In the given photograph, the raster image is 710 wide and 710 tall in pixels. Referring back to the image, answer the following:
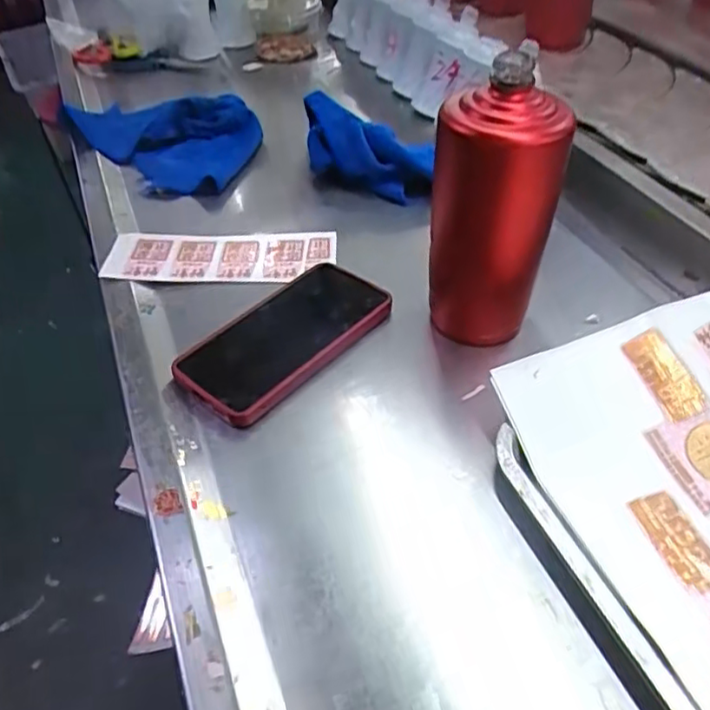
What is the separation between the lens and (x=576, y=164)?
1.870 feet

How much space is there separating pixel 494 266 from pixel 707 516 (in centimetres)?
20.7

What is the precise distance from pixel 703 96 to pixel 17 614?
1254 mm

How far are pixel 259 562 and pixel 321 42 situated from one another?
3.231ft

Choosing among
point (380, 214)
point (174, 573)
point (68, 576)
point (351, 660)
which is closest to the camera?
point (351, 660)

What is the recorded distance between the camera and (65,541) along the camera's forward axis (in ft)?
3.905

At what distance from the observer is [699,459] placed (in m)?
0.404

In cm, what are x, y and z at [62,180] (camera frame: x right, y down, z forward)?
(-76.3, -45.3, 168.5)

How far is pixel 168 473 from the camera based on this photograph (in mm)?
419

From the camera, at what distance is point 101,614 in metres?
1.072

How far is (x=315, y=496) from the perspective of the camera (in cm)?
40.7

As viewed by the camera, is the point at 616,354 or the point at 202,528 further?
the point at 616,354

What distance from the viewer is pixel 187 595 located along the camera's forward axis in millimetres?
352

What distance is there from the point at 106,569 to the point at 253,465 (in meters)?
0.834

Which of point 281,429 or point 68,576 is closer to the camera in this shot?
point 281,429

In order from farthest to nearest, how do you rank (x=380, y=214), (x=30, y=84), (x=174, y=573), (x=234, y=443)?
(x=30, y=84) → (x=380, y=214) → (x=234, y=443) → (x=174, y=573)

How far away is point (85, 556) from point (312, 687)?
961 millimetres

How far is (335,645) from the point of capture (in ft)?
1.106

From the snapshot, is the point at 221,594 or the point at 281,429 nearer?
the point at 221,594

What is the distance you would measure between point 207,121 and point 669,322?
1.836 feet

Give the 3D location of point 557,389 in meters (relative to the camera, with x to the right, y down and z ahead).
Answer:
(0.132, 0.022, 0.420)

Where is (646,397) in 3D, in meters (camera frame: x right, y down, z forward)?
(0.191, 0.028, 0.425)

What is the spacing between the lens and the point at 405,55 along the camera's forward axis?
88.2 cm
